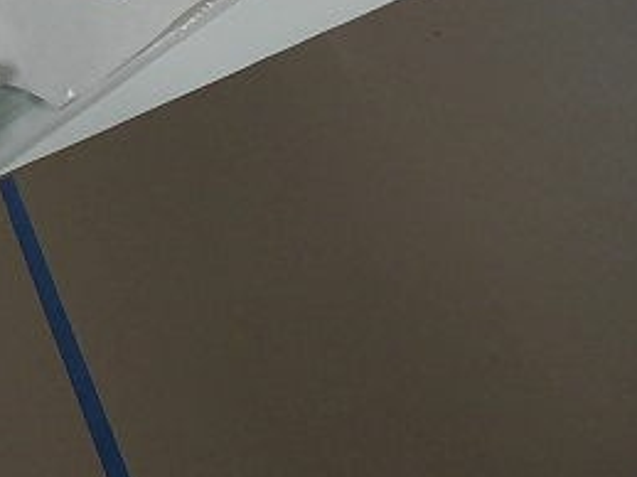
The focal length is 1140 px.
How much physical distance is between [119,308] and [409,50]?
22.9 cm

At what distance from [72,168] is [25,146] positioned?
16.8 centimetres

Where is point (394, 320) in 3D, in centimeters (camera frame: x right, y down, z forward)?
(3.8, 4.1, 57.5)

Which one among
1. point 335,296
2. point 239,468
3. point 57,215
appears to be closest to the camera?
point 239,468

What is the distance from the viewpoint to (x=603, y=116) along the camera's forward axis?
627 millimetres

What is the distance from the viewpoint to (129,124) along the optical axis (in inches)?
26.59

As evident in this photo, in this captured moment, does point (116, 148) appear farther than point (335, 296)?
Yes

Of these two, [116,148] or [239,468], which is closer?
[239,468]

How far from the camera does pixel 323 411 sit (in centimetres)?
55.2

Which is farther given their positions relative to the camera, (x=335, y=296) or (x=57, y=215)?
(x=57, y=215)

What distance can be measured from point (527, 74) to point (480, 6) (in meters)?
0.062

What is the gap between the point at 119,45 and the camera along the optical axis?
85.9 centimetres

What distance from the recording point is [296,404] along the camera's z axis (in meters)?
0.557

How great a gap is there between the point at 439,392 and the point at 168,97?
1.209 feet

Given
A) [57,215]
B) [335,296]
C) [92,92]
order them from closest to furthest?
[335,296]
[57,215]
[92,92]

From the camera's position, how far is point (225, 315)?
1.939ft

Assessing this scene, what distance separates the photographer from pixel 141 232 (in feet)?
2.066

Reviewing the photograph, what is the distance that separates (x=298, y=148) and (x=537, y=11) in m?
0.168

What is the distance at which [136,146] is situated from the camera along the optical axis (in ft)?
2.184

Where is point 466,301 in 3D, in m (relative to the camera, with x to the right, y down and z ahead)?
(0.074, 0.032, 0.575)

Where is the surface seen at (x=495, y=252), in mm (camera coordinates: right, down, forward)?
(91, 7, 589)

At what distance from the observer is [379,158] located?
0.634 m

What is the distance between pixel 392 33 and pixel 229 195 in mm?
146
